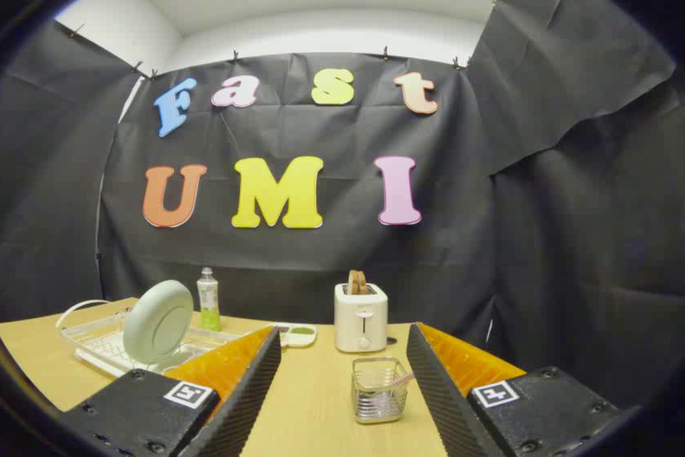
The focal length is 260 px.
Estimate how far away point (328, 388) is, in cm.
37.5
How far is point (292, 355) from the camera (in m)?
0.519
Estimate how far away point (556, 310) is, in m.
0.536
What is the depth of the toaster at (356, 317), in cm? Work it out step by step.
Actual span: about 12.3 cm
Endpoints: (334, 317), (387, 317)
Span in pixels = 387 - 334 = 53 px
Depth = focal length * actual span / span in pixels = 260 * 12.3 / 53 = 60.3 cm
